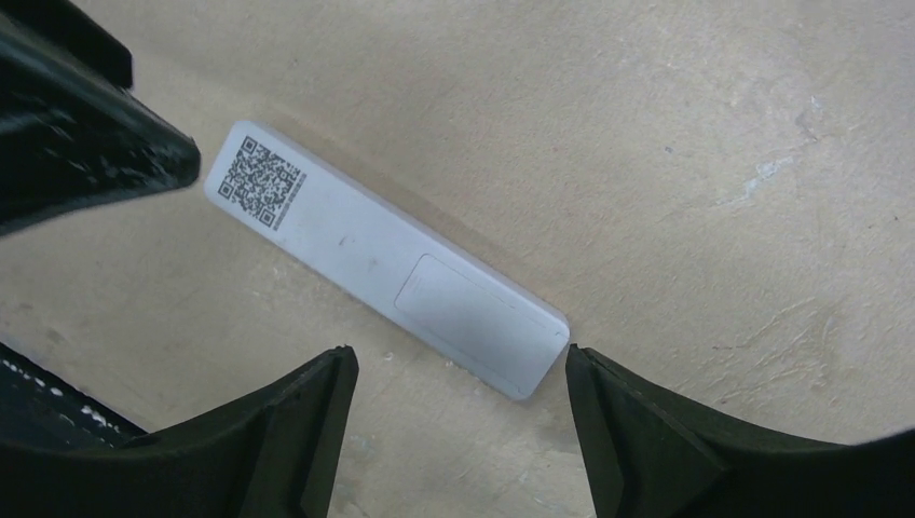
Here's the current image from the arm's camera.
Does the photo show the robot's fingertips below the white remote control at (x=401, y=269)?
Yes
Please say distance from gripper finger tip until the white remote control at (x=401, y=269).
About 4.1cm
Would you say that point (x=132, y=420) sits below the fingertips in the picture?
Yes
